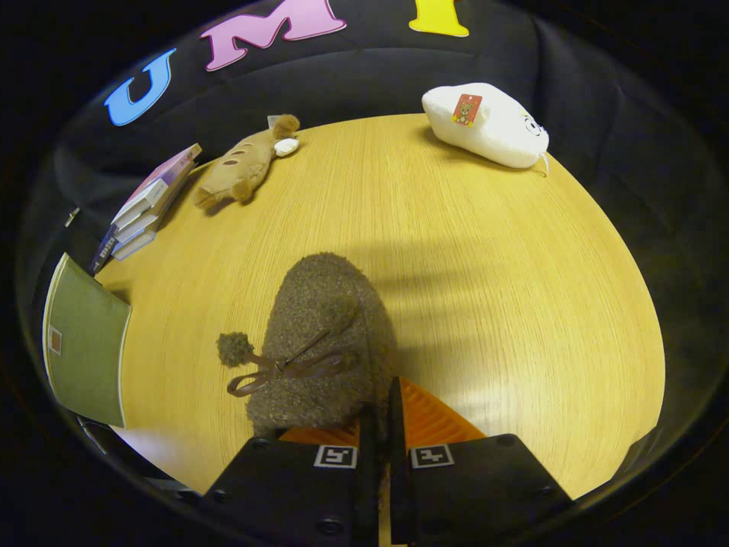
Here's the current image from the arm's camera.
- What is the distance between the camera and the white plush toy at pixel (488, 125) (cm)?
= 23.2
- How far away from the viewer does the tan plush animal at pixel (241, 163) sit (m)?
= 0.319
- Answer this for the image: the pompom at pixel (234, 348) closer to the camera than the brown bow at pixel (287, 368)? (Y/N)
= N
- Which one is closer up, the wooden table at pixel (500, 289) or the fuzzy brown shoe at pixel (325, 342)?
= fuzzy brown shoe
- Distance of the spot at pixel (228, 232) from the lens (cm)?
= 30.9
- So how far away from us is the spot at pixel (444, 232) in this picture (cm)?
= 24.0
